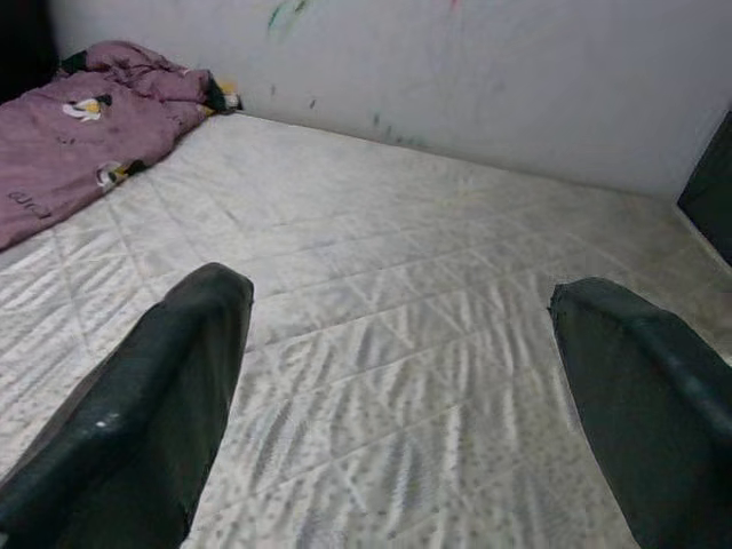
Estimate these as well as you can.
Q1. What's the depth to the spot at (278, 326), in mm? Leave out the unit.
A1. 667

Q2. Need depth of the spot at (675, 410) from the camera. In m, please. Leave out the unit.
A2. 0.064

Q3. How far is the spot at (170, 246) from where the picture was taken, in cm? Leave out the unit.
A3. 78.9

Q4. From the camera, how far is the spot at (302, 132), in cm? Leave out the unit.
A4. 129.8

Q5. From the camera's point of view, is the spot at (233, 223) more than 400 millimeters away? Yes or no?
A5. Yes.

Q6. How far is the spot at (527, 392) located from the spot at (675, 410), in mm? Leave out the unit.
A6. 614

